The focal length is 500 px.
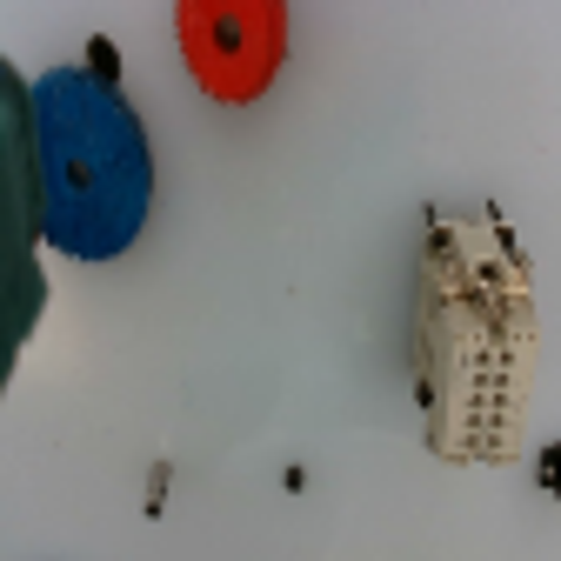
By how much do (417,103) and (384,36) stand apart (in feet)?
0.12

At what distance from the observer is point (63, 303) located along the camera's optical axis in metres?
0.30

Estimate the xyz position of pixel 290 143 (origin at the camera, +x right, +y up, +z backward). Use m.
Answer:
(0.004, 0.072, -0.253)

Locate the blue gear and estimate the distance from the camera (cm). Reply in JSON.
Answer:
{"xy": [83, 156], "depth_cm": 25.8}

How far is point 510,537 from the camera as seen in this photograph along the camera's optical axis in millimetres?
305

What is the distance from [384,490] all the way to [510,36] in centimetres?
28.8

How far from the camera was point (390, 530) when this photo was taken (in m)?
0.33

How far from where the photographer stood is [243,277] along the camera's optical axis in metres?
0.28

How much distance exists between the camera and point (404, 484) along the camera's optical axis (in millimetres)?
318

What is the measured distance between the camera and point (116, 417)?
1.043 feet

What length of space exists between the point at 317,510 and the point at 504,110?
281mm

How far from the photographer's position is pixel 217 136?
0.838 ft

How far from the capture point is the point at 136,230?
274mm

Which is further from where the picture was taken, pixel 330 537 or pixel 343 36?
pixel 330 537

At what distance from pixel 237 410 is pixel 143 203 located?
0.14 meters

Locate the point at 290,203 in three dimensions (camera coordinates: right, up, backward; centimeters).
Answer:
(0.4, 4.2, -26.4)
